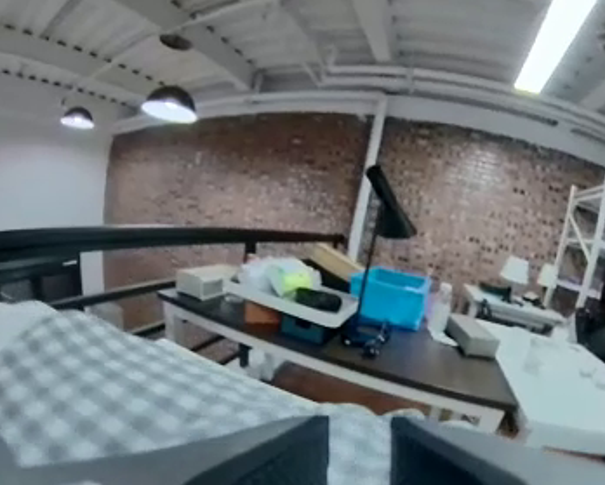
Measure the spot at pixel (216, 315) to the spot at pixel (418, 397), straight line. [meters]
I'd say 0.655 m.
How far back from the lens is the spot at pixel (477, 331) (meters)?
Looks like 0.722 m.
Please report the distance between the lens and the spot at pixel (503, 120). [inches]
86.2 in.
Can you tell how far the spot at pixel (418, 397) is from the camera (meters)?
Close to 0.529 m.
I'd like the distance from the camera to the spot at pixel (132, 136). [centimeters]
It's 514.9 cm away.
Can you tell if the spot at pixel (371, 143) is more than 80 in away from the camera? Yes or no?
yes
